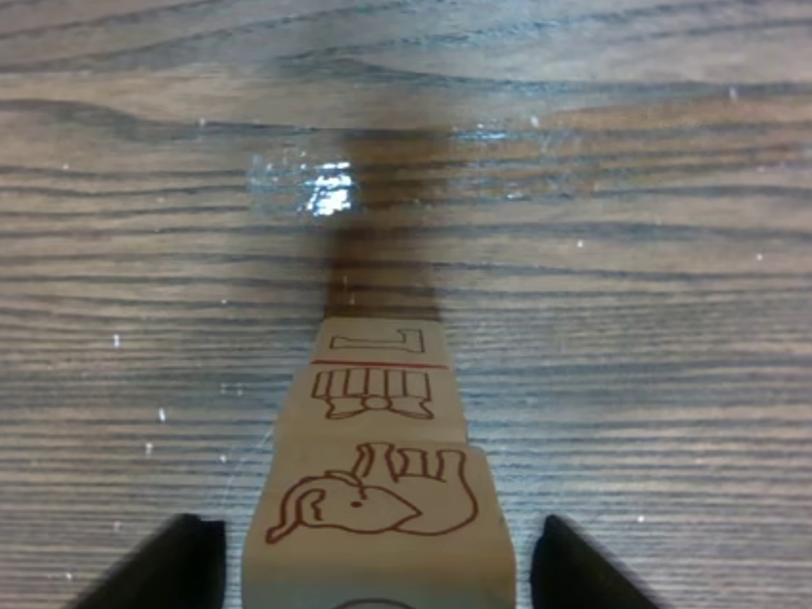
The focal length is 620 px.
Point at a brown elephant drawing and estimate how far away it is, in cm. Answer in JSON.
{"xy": [403, 493], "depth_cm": 8.3}
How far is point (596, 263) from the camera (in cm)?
14.5
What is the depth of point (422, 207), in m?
0.14
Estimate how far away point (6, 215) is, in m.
0.15
